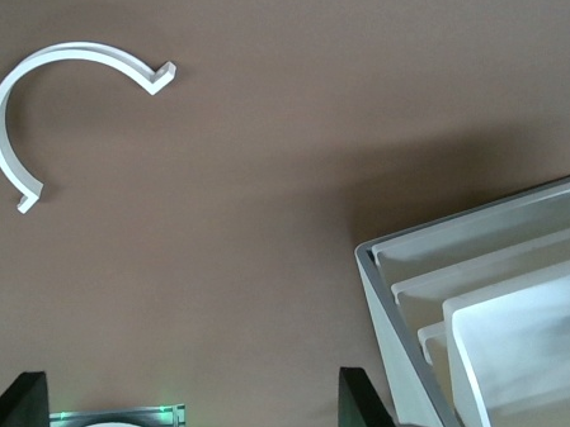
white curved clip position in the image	(14,79)
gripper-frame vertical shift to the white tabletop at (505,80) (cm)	not visible
